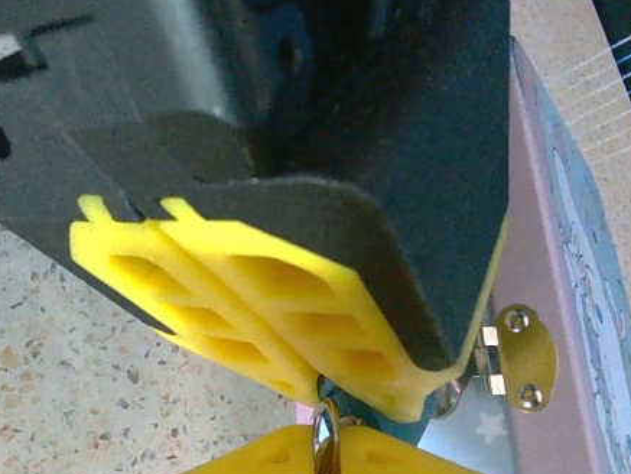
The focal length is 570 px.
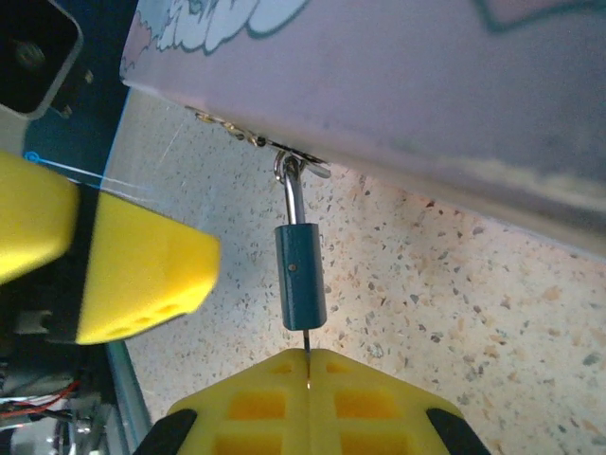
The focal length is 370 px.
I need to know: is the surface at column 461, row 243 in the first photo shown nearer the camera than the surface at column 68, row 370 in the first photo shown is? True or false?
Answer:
true
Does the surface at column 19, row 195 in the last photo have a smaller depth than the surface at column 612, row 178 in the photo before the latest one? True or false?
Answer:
true
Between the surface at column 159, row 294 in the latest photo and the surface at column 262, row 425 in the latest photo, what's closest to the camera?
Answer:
surface at column 262, row 425 in the latest photo
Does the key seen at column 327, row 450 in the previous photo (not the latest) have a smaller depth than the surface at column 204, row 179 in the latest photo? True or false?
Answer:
true
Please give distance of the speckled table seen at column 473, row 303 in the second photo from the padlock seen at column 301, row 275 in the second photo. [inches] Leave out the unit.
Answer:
1.8
